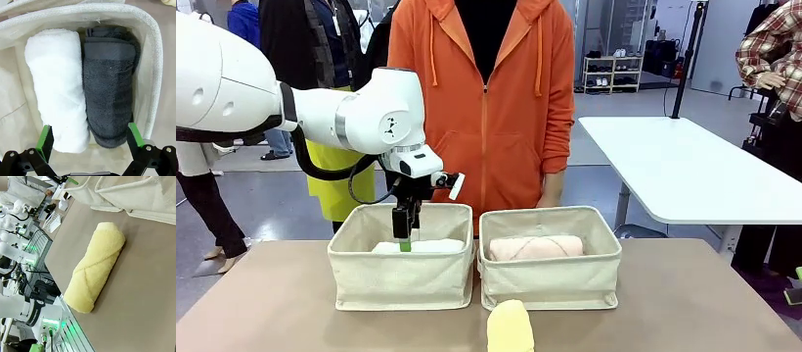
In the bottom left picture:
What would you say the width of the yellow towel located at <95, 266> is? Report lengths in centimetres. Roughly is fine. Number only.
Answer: 8
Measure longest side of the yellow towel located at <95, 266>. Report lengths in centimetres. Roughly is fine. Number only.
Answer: 22
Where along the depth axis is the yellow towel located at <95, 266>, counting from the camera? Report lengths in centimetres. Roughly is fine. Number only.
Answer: 53
